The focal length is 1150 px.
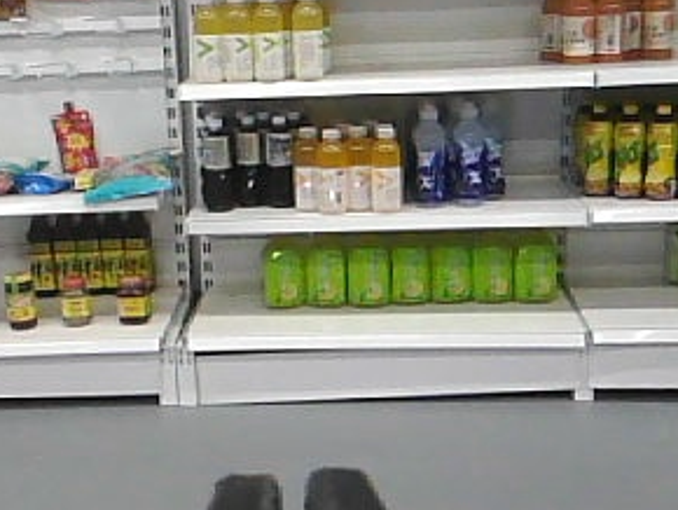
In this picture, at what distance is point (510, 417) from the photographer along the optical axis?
8.089 ft

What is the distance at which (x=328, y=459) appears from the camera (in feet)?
7.517

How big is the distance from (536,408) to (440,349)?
24.2 cm

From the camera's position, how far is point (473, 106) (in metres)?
2.545

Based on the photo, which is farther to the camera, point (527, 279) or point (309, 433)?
point (527, 279)

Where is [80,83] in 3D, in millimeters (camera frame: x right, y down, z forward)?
(-618, -410, 2740)

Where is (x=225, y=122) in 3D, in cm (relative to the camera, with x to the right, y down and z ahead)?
(-25.8, -29.8, 260.0)

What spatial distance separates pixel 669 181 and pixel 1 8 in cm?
155.5

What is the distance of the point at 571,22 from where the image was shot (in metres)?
2.487

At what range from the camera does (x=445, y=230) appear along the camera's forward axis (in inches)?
104.50

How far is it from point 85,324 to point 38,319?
119 millimetres

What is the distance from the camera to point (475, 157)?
2529 mm

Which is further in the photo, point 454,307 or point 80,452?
point 454,307

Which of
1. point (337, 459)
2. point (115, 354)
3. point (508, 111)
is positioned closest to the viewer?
point (337, 459)

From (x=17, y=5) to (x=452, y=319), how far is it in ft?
4.050

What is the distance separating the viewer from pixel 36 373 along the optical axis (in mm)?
2535

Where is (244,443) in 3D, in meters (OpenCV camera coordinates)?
(-0.197, 0.390, 2.379)

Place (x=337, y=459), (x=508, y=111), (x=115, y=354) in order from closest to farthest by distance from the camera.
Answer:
(x=337, y=459) → (x=115, y=354) → (x=508, y=111)

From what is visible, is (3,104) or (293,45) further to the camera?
(3,104)

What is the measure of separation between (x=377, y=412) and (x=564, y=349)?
0.420m

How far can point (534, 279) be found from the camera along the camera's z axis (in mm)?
2655

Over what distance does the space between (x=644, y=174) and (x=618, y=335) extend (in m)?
0.356

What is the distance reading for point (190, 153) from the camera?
2755mm
